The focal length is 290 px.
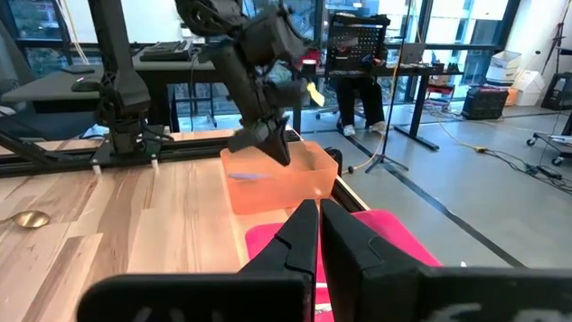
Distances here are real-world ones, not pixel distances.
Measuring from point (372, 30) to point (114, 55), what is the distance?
81.50 inches

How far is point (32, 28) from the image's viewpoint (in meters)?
2.643

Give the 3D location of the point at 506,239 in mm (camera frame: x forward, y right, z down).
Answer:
(1708, 1323, 469)

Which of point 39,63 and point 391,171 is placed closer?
point 391,171

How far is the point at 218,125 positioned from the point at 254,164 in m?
2.805

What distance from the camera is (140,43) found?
8.979ft

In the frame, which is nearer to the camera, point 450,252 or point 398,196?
point 450,252

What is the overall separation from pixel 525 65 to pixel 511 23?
689mm

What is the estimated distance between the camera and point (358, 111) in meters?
3.415

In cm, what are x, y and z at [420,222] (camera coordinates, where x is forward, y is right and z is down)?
(183.6, 85.9, 39.5)

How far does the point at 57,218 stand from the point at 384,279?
54.1 centimetres

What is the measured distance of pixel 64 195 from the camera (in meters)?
0.500

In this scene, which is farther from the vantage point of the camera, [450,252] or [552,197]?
[552,197]

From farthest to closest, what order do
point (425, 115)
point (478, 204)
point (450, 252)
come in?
point (425, 115) → point (478, 204) → point (450, 252)

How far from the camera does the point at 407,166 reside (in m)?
2.552

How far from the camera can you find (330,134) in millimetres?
3230

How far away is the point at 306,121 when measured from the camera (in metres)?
3.563

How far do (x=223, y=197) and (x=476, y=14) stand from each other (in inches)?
207.94

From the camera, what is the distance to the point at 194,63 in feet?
3.193

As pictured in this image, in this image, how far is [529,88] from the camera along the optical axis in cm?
432.6

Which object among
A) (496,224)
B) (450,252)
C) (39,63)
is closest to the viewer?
(450,252)

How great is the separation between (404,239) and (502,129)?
4.148m

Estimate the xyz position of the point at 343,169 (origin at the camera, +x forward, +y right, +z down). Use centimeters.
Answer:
(246.8, 49.2, 7.3)
